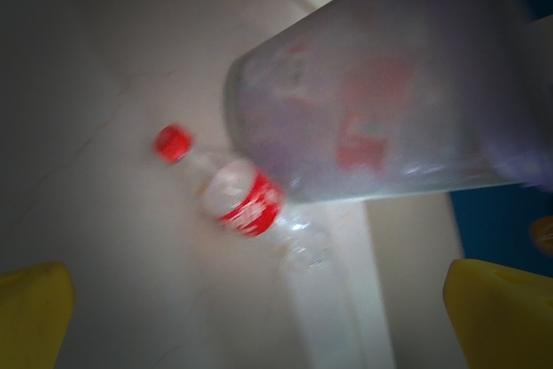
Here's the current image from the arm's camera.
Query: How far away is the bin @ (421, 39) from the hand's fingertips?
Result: 260 mm
